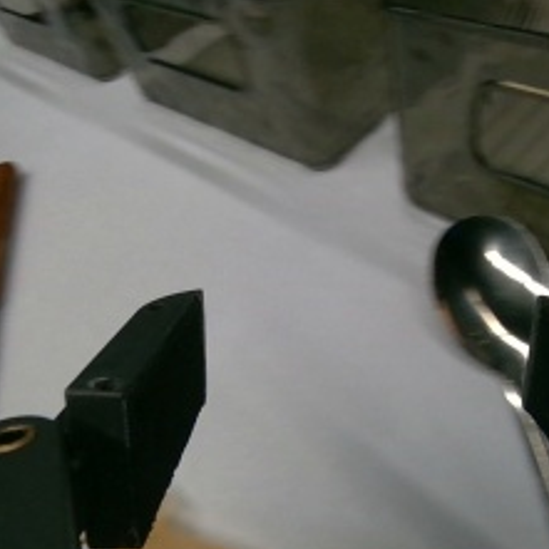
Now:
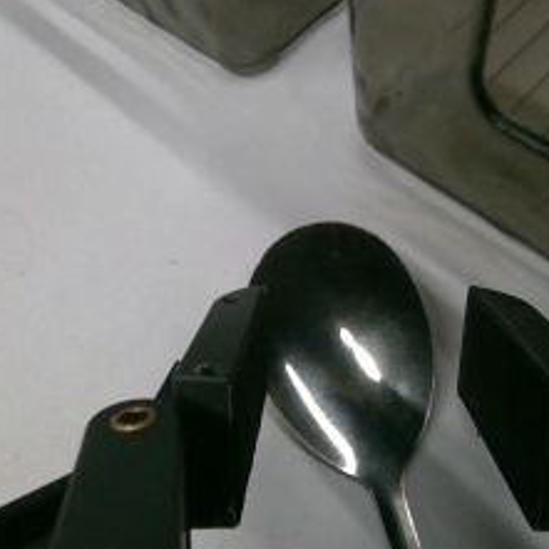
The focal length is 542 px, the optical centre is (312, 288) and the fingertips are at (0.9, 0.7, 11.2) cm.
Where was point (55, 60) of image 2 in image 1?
[187, 172]
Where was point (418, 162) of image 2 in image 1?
[446, 209]
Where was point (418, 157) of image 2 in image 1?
[446, 205]
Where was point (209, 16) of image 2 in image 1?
[299, 133]
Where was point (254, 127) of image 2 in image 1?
[330, 201]
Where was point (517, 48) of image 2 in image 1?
[501, 138]
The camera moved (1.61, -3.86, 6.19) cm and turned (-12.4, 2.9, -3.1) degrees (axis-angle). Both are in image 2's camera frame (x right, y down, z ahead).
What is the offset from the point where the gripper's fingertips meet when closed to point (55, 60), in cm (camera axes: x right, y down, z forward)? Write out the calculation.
Same point in image 1: (187, 172)
Lens distortion: small
Corrected for the turn = (187, 172) rotated by (12.4, -2.9, 3.1) degrees = (157, 30)
Shift in x = 157 - 55 = 102 px
Pixels from centre = 157 - 312 = -155 px
Depth = (focal length * move right - pixels from centre * move ahead) / shift = (542 * 1.61 - (-155) * 6.19) / 102 = (872.62 - (-959.45)) / 102 = 1832.07 / 102 = 18.0 cm
Right of the camera = (x - centre x) * depth / focal length = (55 - 312) * 18.0 / 542 = -8.5 cm
Down from the camera = (y - centre y) * depth / focal length = (60 - 288) * 18.0 / 542 = -7.6 cm
From the fingertips = (right, down, depth) - fingertips = (-8.5, -7.6, 18.0) - (0.9, 0.7, 11.2) = (-9.4, -8.3, 6.8) cm
Between the fingers? no
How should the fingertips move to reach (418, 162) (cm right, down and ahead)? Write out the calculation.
Same point in image 1: (446, 209)
Lens distortion: small
Corrected for the turn = (446, 209) rotated by (12.4, -2.9, 3.1) degrees = (431, 92)
Shift in y = 92 - 162 = -70 px
Pixels from centre = 92 - 288 = -196 px
Depth = (focal length * move down - pixels from centre * move ahead) / shift = (542 * (-3.86) - (-196) * 6.19) / (-70) = (-2092.12 - (-1213.24)) / (-70) = -878.88 / (-70) = 12.6 cm
Right of the camera = (x - centre x) * depth / focal length = (418 - 312) * 12.6 / 542 = 2.5 cm
Down from the camera = (y - centre y) * depth / focal length = (162 - 288) * 12.6 / 542 = -2.9 cm
From the fingertips = (right, down, depth) - fingertips = (2.5, -2.9, 12.6) - (0.9, 0.7, 11.2) = (1.6, -3.6, 1.4) cm
Between the fingers? no
